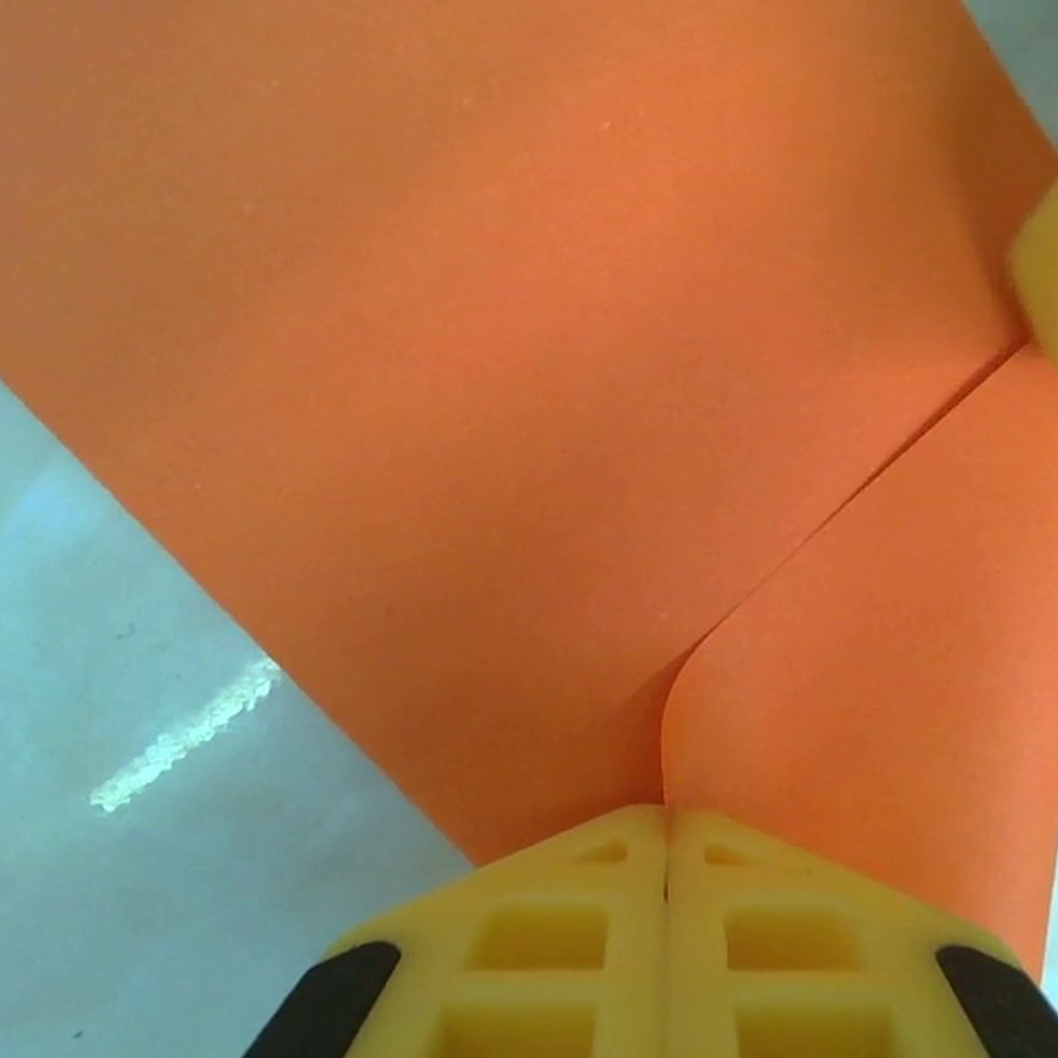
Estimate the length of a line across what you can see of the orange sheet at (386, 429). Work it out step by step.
True size ≈ 8.6 cm
Edge pixels: (54, 429), (922, 429)
Size in pixels = 922 − 54 = 868 px
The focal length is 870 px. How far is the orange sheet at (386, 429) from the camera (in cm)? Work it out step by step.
Distance from the camera = focal length × true size / size in pixels = 870 × 8.6 / 868 = 8.6 cm
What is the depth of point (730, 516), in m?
0.09
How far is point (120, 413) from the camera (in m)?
0.08
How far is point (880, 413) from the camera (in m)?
0.09
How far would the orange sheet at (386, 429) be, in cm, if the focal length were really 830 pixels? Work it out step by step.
Distance from the camera = focal length × true size / size in pixels = 830 × 8.6 / 868 = 8.2 cm
